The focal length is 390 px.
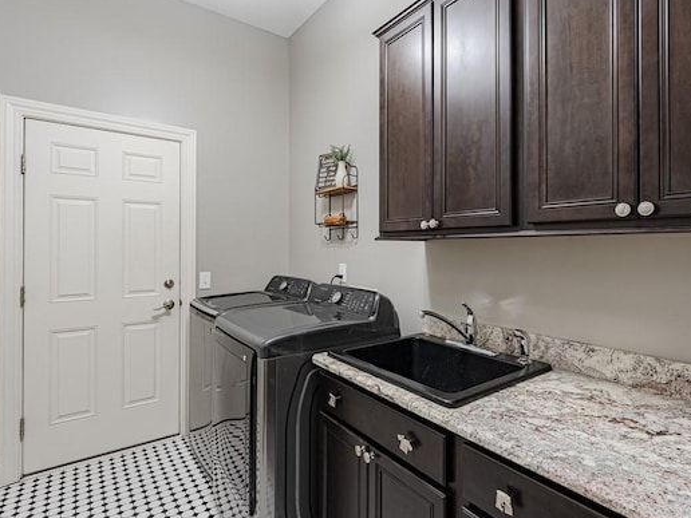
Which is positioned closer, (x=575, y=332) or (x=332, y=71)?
(x=575, y=332)

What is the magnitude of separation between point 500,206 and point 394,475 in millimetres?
908

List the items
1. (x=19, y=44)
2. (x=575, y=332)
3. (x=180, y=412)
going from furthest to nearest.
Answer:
(x=180, y=412), (x=19, y=44), (x=575, y=332)

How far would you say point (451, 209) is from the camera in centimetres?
141

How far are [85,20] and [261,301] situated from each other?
202 centimetres

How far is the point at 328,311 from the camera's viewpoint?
2069 mm

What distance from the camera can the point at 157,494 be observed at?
2121 millimetres

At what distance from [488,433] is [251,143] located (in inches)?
106

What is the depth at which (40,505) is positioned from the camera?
2.03 m

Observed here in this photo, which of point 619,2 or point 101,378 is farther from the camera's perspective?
point 101,378

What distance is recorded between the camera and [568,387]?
47.6 inches

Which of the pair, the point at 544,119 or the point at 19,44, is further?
the point at 19,44

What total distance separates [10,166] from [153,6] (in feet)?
4.51

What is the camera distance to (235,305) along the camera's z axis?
2.29 m

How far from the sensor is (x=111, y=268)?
2.52m

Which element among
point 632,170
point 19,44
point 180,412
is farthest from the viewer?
point 180,412

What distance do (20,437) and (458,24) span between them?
302cm

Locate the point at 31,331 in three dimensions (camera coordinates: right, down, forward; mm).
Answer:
(-1797, 414, 2294)

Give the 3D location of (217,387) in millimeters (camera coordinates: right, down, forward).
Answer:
(-638, 645, 1976)

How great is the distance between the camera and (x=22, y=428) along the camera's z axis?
2.26m

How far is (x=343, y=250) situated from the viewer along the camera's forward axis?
8.23 feet

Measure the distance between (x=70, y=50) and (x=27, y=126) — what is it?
53cm

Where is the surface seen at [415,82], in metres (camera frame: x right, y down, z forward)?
(0.28, -0.71, 1.55)
